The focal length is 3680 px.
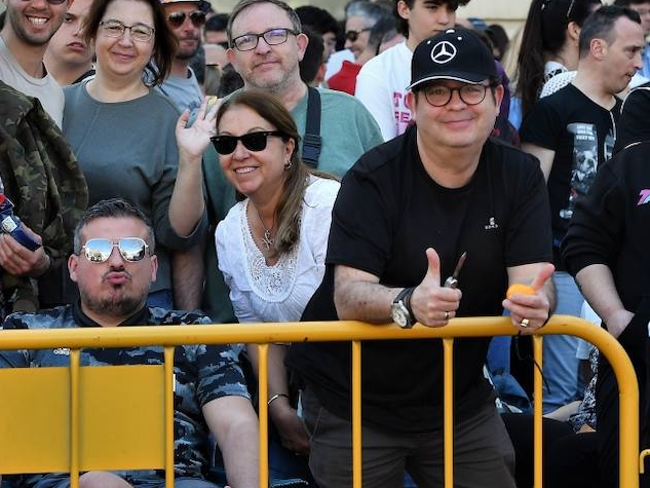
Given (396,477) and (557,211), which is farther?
(557,211)

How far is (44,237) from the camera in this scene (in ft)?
42.2

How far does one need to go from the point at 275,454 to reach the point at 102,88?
1.97 meters

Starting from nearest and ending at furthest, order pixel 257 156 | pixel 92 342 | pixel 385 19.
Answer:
1. pixel 92 342
2. pixel 257 156
3. pixel 385 19

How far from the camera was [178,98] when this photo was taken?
585 inches

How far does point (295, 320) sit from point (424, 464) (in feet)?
4.70

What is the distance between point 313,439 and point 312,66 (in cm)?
644

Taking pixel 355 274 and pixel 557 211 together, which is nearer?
pixel 355 274

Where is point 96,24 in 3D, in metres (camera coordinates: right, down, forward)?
(-0.86, -0.82, 13.79)

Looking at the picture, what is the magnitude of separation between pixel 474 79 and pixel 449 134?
0.17 m

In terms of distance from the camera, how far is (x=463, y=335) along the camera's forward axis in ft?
34.0

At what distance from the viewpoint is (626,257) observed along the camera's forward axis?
12.1 m

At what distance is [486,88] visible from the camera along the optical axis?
10591 mm

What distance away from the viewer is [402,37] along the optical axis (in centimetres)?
1971

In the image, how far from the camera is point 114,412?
410 inches

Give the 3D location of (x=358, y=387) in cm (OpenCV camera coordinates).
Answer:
(10, 41, 1044)

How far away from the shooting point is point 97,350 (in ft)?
38.8

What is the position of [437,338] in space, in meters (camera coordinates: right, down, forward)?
(0.33, 0.27, 10.59)

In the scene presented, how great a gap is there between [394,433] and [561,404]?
16.0 feet

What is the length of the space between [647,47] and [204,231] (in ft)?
32.2

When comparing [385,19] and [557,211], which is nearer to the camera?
[557,211]

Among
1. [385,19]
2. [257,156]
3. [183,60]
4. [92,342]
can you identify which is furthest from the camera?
[385,19]

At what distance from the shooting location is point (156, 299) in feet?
44.3
